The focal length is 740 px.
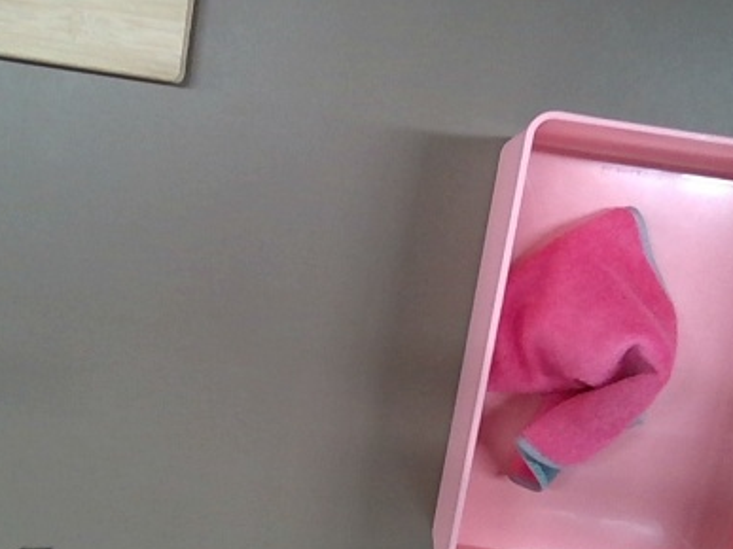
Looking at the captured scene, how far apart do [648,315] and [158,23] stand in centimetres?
37.1

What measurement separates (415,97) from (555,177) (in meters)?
0.111

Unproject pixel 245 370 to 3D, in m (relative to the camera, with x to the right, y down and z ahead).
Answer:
(-0.088, 0.069, 0.525)

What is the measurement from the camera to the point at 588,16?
503 mm

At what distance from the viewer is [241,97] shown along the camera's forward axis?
499 millimetres

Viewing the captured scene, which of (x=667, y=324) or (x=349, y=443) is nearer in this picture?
(x=667, y=324)

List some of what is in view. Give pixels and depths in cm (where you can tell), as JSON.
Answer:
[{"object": "cloth", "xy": [576, 351], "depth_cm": 48.2}, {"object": "bin", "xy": [463, 415]}]

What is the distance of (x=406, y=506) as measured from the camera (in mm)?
546

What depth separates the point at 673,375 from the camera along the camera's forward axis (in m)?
0.544

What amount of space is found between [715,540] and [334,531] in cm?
28.9

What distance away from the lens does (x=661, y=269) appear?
53.1 cm

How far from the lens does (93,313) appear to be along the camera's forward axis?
0.514 metres

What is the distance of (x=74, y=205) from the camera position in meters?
0.503

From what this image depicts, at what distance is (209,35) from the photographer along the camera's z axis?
0.492 m

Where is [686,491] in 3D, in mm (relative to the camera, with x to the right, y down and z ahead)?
(239, 163, 554)

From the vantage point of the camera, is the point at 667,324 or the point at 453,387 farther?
the point at 453,387

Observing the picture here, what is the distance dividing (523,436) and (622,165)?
0.198m
